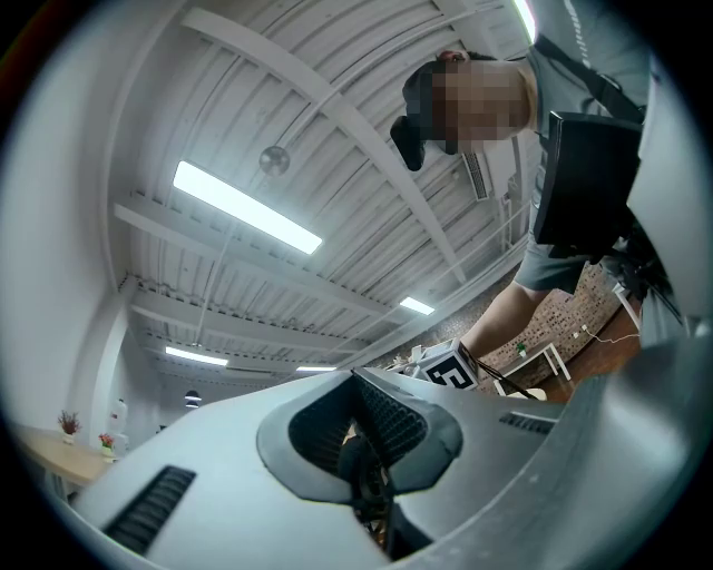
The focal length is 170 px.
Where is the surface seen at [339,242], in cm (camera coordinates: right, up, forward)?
(-20.9, 50.0, 208.9)

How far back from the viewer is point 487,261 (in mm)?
3378

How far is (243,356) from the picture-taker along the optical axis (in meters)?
3.631

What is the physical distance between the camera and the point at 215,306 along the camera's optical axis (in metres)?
2.242

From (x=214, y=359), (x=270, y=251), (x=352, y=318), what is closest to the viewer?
(x=270, y=251)

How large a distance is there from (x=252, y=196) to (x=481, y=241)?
3.773 m

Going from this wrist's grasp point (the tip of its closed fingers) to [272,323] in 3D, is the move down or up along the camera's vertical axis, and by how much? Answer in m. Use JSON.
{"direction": "down", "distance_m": 0.751}

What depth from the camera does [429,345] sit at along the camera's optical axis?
3.700m

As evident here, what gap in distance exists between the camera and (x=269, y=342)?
9.142 ft

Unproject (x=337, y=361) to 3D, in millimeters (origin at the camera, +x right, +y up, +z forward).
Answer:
(-554, -2380, 4688)

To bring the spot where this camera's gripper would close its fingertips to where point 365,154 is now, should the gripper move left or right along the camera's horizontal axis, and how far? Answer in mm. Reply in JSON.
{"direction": "right", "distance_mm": 87}

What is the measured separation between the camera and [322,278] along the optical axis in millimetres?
2436

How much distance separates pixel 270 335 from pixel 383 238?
2617mm

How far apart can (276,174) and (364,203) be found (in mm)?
1097

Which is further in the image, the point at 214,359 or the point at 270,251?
the point at 214,359

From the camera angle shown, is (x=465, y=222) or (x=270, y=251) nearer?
(x=270, y=251)

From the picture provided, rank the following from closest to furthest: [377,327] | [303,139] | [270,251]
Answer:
[303,139]
[270,251]
[377,327]

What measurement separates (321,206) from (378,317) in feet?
8.953

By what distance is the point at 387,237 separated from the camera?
224.8 cm

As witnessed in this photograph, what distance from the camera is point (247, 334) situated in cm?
254.1

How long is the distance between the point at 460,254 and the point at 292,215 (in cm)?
306.7

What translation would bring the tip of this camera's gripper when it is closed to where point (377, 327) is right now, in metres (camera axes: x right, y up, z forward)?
(0.540, -1.138, 4.070)

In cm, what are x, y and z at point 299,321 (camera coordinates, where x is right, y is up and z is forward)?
(-111.1, -78.4, 315.8)

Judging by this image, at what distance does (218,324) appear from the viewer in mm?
2254

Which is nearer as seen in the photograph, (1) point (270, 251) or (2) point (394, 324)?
(1) point (270, 251)

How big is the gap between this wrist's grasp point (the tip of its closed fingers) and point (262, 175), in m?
1.760

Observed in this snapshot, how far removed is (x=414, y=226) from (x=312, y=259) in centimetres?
149.5
